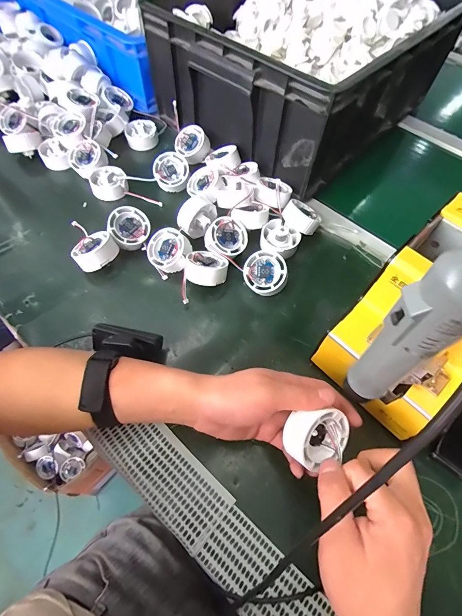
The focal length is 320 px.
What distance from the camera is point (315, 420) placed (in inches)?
10.11

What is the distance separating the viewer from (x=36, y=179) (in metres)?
0.57

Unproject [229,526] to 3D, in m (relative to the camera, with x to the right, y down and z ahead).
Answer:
(-0.002, 0.198, 0.291)

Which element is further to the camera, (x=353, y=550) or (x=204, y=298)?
(x=204, y=298)

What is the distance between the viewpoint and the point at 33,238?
47.1cm

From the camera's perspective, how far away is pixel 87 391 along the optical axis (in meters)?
0.28

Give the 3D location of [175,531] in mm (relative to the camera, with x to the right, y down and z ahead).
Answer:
(-51, 204, 293)

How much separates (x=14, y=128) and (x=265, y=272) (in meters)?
0.52

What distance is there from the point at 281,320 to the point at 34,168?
50.9cm

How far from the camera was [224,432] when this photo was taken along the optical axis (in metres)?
0.29

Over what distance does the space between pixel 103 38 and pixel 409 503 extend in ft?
2.47

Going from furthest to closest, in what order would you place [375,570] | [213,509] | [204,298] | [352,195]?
[352,195]
[204,298]
[213,509]
[375,570]

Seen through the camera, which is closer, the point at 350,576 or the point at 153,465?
the point at 350,576

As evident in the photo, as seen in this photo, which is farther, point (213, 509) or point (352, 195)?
point (352, 195)

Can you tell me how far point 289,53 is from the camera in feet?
1.65

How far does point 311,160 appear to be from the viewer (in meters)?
0.45

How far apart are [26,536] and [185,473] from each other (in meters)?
0.93

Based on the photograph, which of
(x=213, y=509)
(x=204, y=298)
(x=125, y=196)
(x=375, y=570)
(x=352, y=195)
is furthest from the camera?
(x=352, y=195)

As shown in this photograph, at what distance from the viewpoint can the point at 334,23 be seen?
1.574 ft

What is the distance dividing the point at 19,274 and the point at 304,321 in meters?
0.39

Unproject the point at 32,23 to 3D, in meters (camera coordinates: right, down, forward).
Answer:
(-0.377, -0.539, 0.607)

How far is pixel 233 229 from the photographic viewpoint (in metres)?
0.44

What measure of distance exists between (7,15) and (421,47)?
2.453 feet
